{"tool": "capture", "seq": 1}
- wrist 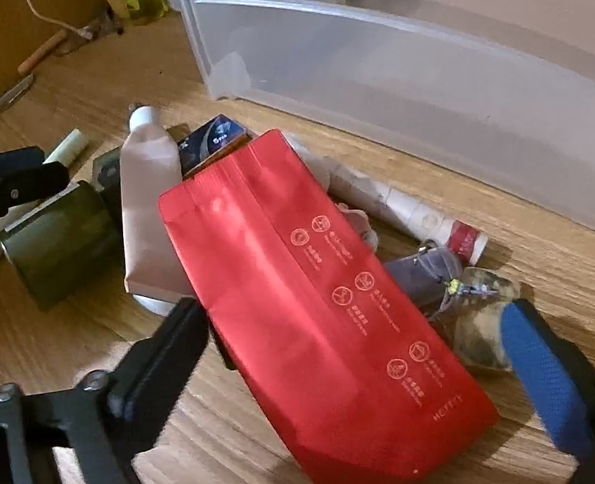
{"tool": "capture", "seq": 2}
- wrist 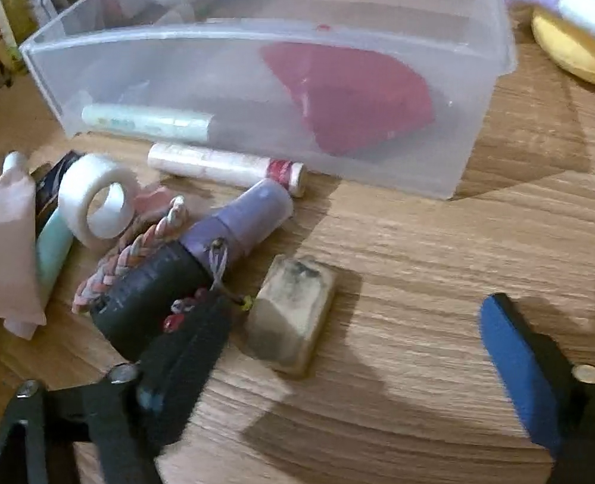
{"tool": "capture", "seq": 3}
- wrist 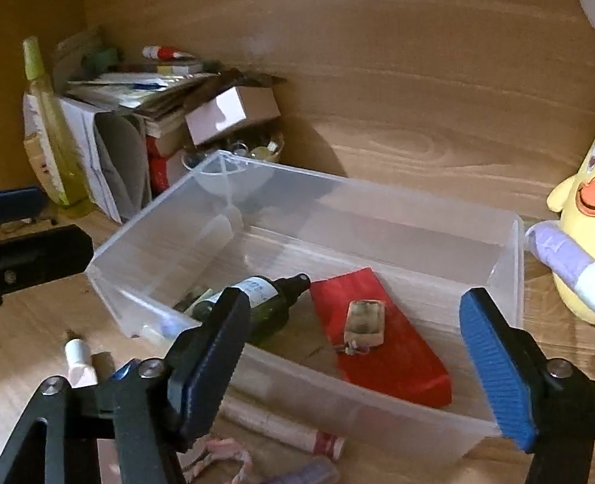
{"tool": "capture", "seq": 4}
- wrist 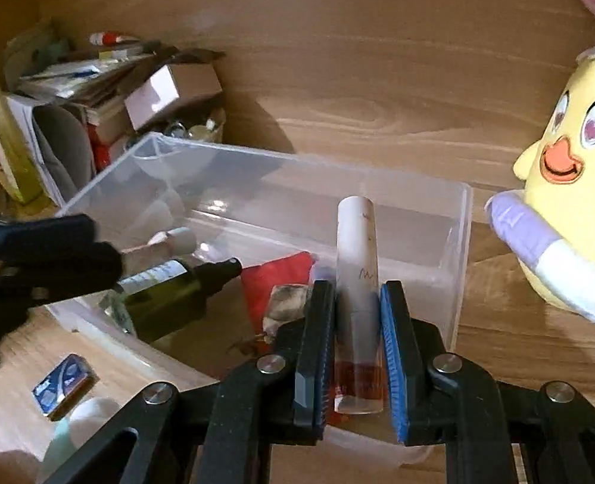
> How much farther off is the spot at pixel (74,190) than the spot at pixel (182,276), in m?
0.121 metres.
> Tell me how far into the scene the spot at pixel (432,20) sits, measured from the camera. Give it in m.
0.234 metres.
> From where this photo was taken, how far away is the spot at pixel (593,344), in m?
0.182 metres.
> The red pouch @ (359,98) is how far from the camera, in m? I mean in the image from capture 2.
0.120 metres.
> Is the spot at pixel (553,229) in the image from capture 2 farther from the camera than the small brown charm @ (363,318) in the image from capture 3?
No.
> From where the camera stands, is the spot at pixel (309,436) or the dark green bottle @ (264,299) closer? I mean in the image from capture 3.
The spot at pixel (309,436).
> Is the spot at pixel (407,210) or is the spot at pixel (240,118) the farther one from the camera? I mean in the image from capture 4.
The spot at pixel (240,118).
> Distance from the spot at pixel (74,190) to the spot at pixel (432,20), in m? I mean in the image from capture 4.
0.377 metres.
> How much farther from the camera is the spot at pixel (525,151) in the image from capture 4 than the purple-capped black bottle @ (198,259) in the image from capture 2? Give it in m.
0.138 metres.
